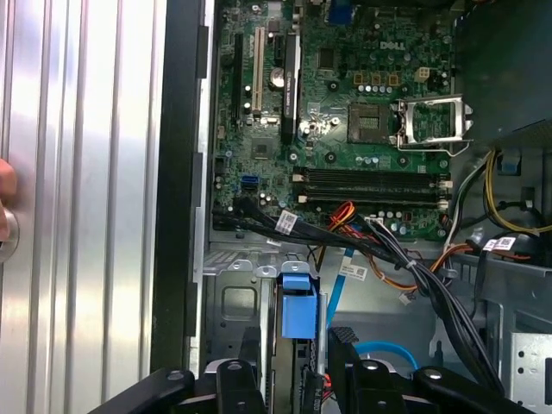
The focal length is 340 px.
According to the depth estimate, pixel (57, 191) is 37.0cm from the camera.
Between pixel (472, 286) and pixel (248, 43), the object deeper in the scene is pixel (248, 43).
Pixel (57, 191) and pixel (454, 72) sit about 44.9cm from each other.
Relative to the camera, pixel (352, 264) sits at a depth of 31.3cm.
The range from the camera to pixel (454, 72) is 36.3cm.
